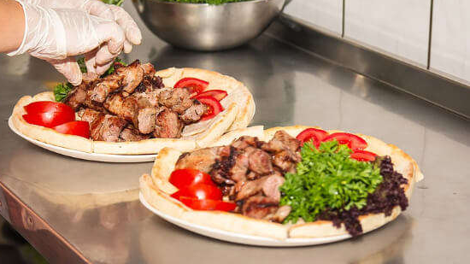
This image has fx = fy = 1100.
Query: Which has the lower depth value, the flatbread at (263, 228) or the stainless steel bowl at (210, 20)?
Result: flatbread
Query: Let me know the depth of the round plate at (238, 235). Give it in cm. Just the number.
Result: 122
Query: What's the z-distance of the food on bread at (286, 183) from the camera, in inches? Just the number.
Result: 49
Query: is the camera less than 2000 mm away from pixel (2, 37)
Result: Yes
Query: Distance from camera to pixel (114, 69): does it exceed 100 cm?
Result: Yes
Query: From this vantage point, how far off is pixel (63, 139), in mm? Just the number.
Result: 1447
